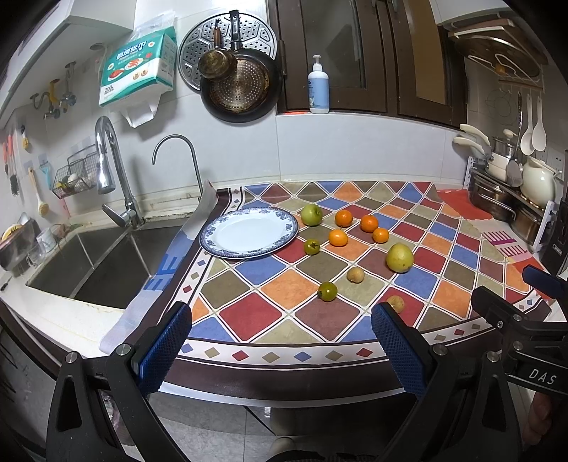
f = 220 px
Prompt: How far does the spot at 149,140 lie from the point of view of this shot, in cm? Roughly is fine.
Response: 57 cm.

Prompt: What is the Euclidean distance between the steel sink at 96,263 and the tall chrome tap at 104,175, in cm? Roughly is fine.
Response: 28 cm.

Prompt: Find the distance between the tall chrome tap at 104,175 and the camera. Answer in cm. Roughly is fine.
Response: 34 cm.

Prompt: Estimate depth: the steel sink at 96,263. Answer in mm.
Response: 464 mm.

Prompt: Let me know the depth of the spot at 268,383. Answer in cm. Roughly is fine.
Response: 21 cm.

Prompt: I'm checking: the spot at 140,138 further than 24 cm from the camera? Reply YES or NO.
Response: YES.

